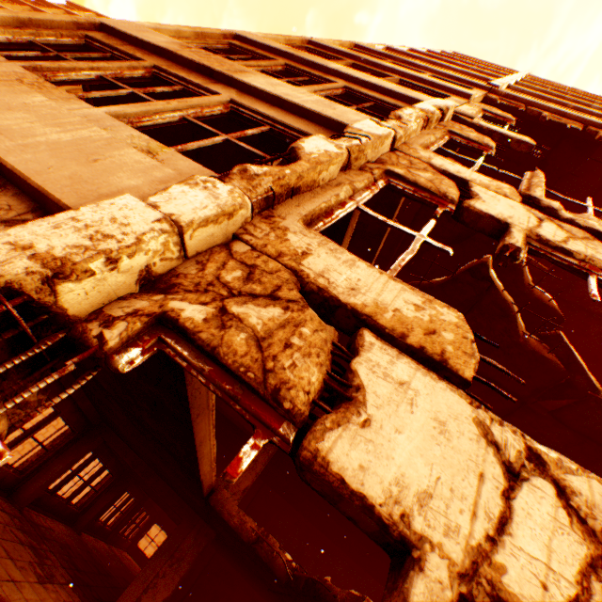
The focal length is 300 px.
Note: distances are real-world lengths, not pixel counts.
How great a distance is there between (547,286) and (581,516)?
13270 millimetres

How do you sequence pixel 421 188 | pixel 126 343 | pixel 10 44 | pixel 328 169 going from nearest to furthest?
1. pixel 126 343
2. pixel 328 169
3. pixel 421 188
4. pixel 10 44

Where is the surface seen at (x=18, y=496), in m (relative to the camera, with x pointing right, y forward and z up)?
(-7.69, 8.19, -5.31)

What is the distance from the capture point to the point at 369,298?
1.65m

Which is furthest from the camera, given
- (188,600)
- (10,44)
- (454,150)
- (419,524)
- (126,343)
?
(188,600)

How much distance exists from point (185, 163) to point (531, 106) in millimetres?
11192

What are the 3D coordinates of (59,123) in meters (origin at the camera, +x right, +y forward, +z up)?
(-1.66, 2.07, 1.22)

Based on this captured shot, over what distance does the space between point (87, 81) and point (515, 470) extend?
5161 mm

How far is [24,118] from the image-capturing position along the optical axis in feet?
6.65

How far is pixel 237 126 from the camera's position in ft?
15.1

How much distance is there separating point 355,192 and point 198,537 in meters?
9.96

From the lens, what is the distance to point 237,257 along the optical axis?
1.68 meters

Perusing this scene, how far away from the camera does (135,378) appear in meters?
3.89

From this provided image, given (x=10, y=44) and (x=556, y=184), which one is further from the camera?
(x=556, y=184)

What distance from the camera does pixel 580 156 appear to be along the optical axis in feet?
29.8

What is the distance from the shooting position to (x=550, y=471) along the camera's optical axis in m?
1.18

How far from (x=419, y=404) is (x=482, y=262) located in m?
6.46

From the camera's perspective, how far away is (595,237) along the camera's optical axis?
9.71ft

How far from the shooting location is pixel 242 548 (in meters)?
7.09

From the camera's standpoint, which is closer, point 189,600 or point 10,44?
point 10,44

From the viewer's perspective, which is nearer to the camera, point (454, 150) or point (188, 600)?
point (454, 150)

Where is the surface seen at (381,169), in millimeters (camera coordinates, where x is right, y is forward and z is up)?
(815, 3051, 1330)

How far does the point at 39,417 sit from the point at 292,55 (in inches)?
2089
